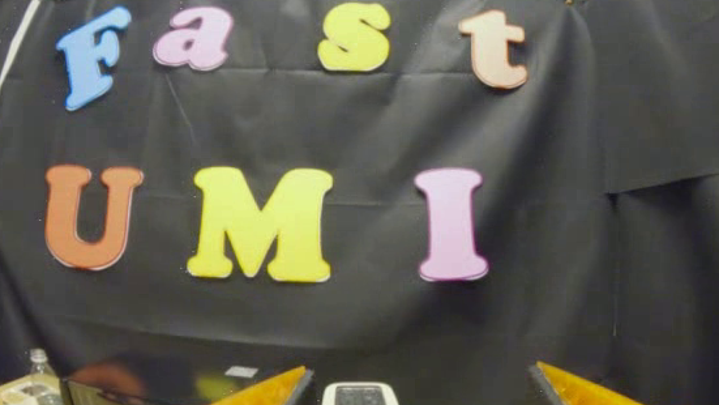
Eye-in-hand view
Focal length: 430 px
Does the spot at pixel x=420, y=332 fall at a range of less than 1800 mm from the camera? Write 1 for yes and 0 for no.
1
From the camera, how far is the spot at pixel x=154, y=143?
974 mm or so.
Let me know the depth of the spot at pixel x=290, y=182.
Estimated at 980 mm.
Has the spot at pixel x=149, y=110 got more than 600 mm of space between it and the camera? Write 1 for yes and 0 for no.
1
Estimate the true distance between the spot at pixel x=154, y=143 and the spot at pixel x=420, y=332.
I'd say 831 mm.
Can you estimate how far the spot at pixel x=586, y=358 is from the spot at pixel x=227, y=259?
Just about 906 mm.
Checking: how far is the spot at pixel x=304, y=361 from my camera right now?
It's about 896 mm away.
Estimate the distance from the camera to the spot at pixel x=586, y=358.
852 mm.
